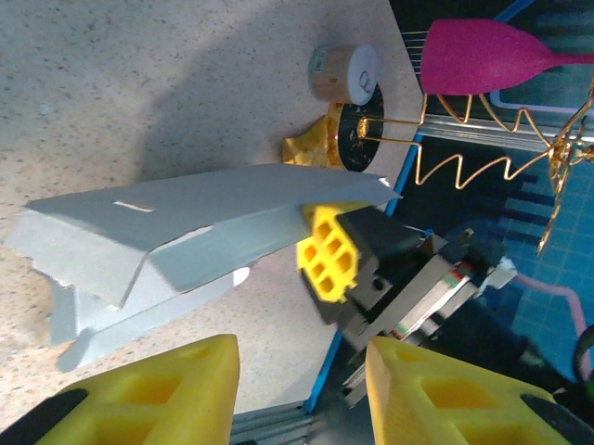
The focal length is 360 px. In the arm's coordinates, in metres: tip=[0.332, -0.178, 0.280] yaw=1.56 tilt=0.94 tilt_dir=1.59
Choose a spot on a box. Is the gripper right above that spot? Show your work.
Box: at (186, 232)
Where the gripper would land: (103, 241)
Error right in the image ≈ 0.027 m
Error up in the image ≈ -0.002 m
Image right, in the arm's axes = (cos(yaw), sin(yaw)) = (cos(1.56), sin(1.56)) = (0.011, 1.000)
Image up, in the arm's axes = (-sin(yaw), cos(yaw)) = (-1.000, 0.011)
Move = error right · image right + error up · image up = 0.027 · (0.011, 1.000) + (-0.002) · (-1.000, 0.011) = (0.002, 0.027) m
Goal = tip + move = (0.332, -0.178) + (0.002, 0.027) = (0.334, -0.151) m
Length of the move = √(0.002² + 0.027²) = 0.027 m
Lined up (within 0.02 m)? 0.027 ≥ 0.02, so no
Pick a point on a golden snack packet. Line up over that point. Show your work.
Golden snack packet: at (306, 148)
Where the gripper would land: (103, 241)
Error right in the image ≈ 0.320 m
Error up in the image ≈ -0.046 m, ignoring height (the point only appears above the landing spot because of the viewpoint)
Image right, in the arm's axes = (cos(yaw), sin(yaw)) = (cos(1.56), sin(1.56)) = (0.011, 1.000)
Image up, in the arm's axes = (-sin(yaw), cos(yaw)) = (-1.000, 0.011)
Move = error right · image right + error up · image up = 0.320 · (0.011, 1.000) + (-0.046) · (-1.000, 0.011) = (0.050, 0.319) m
Goal = tip + move = (0.332, -0.178) + (0.050, 0.319) = (0.382, 0.141) m
Length of the move = √(0.050² + 0.319²) = 0.323 m
Lined up before moving (within 0.02 m)? 0.323 ≥ 0.02, so no
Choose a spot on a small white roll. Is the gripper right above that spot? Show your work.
Small white roll: at (343, 74)
Where the gripper would land: (103, 241)
Error right in the image ≈ 0.363 m
Error up in the image ≈ 0.043 m
Image right, in the arm's axes = (cos(yaw), sin(yaw)) = (cos(1.56), sin(1.56)) = (0.011, 1.000)
Image up, in the arm's axes = (-sin(yaw), cos(yaw)) = (-1.000, 0.011)
Move = error right · image right + error up · image up = 0.363 · (0.011, 1.000) + 0.043 · (-1.000, 0.011) = (-0.039, 0.363) m
Goal = tip + move = (0.332, -0.178) + (-0.039, 0.363) = (0.293, 0.185) m
Length of the move = √((-0.039)² + 0.363²) = 0.365 m
Lined up (within 0.02 m)? 0.365 ≥ 0.02, so no
